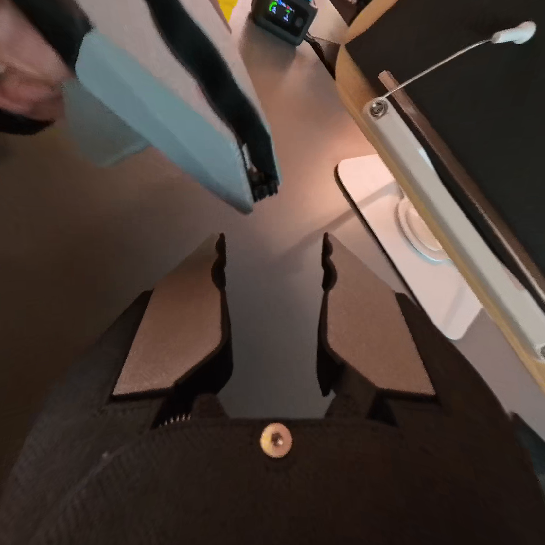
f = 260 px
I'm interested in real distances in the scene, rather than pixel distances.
distance between the point at (242, 342) and the point at (57, 68)	15 centimetres
camera-to-point at (242, 342) distance	17 centimetres
the point at (101, 152) depth estimate	10 centimetres
d(the point at (101, 152), the point at (425, 375))	13 centimetres
3D distance between the point at (525, 267) and the point at (426, 242)	13 centimetres
